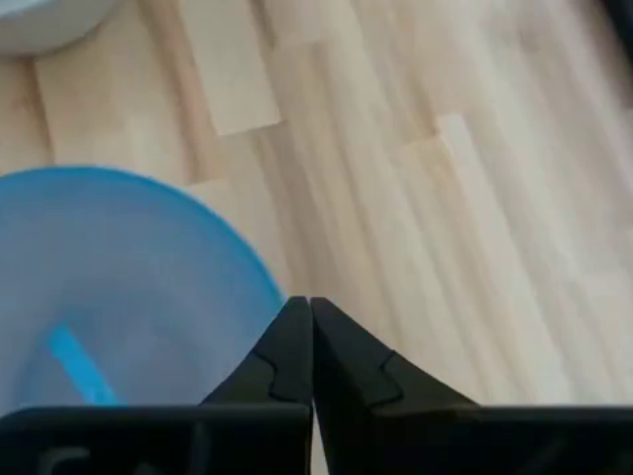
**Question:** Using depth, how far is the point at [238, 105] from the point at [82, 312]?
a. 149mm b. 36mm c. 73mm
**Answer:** a

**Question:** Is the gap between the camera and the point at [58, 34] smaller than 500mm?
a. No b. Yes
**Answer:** b

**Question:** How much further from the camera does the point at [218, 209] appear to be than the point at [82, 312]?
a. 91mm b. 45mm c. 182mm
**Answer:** b

